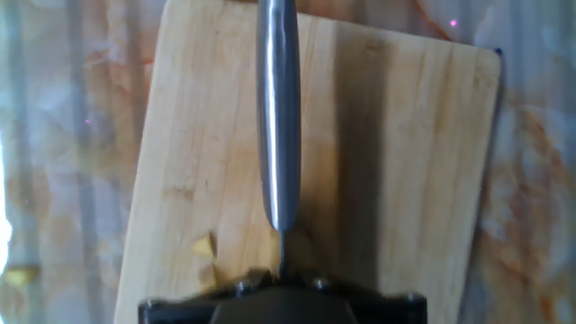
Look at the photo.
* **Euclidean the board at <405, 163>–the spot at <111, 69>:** 21.5 centimetres
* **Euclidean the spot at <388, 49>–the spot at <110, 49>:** 19.2 centimetres
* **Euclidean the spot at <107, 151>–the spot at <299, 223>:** 14.3 centimetres
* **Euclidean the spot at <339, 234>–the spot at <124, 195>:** 15.3 centimetres
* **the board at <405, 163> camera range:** 28.4 centimetres
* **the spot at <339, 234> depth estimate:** 28.4 centimetres
